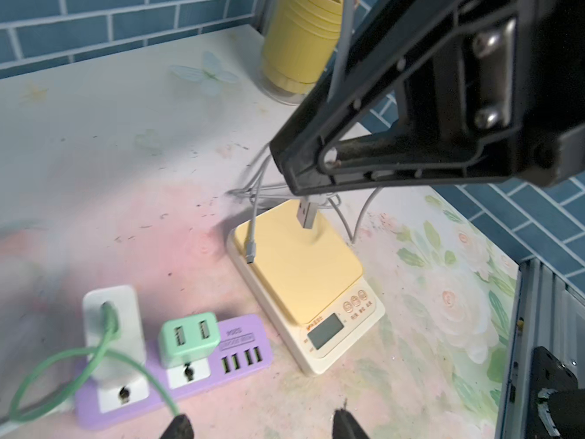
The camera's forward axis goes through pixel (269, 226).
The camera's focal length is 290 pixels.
- What translation, in inches, carries the fingertip point onto the purple power strip? Express it along the camera axes: x right, y up, z backward.
= (-0.7, -0.9, -6.9)
- How far and in which direction is the white adapter from the gripper's fingertips? Give it as x, y, z in inches using camera axes x right, y up, z backward.
= (-3.7, -1.0, -3.6)
- Using camera axes x right, y up, z backward, what displacement in inches would take the gripper's fingertips to the green USB charger?
= (-2.1, -0.4, -4.5)
